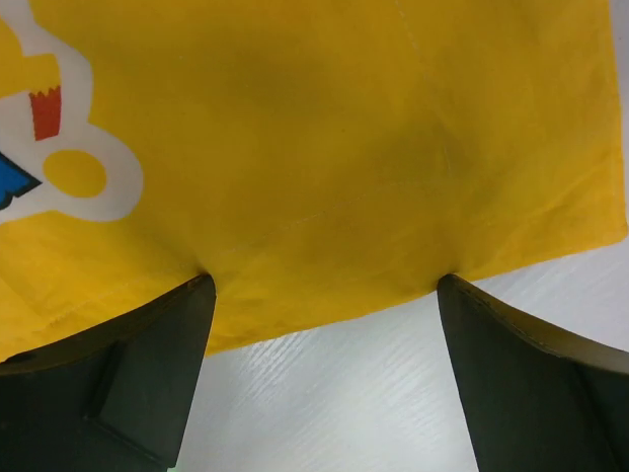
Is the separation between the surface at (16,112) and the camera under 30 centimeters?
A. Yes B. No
A
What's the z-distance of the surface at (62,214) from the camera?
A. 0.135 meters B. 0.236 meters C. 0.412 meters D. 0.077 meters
A
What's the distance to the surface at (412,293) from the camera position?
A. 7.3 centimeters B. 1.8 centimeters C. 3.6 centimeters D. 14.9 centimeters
D
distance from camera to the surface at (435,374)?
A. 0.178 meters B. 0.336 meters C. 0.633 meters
A
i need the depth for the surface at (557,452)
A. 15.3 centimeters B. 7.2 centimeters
B
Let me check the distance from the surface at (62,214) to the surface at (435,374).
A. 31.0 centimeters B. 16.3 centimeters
B
